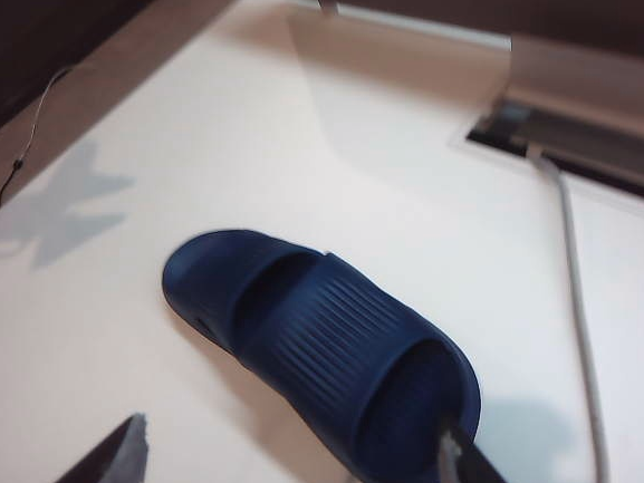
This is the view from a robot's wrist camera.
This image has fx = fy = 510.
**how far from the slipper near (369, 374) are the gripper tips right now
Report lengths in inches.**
Something like 9.1 inches.

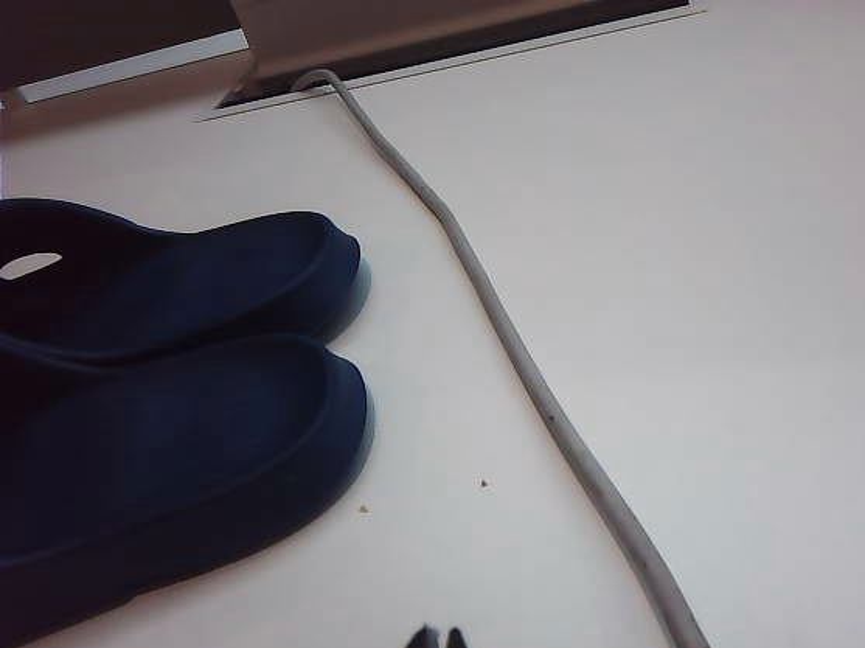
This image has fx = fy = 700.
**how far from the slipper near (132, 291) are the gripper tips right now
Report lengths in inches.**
Something like 11.5 inches.

